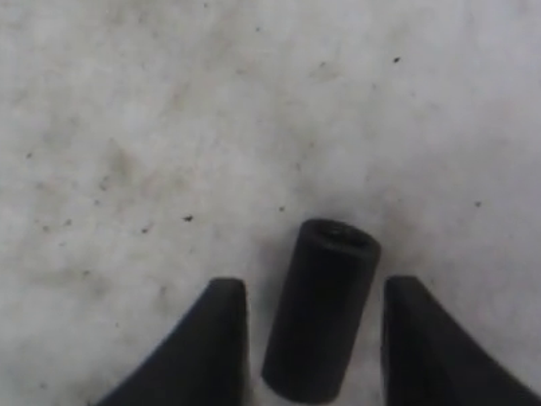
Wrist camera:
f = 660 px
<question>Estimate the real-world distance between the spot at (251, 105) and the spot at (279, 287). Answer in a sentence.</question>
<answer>That's roughly 4.1 cm.</answer>
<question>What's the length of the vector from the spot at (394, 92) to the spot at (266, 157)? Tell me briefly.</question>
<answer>About 3.1 cm.</answer>
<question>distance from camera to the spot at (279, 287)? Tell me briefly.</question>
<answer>Estimated at 14.9 cm.</answer>
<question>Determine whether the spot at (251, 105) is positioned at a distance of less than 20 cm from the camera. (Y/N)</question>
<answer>Y</answer>
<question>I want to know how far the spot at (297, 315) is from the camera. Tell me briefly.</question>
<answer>13.7 cm.</answer>
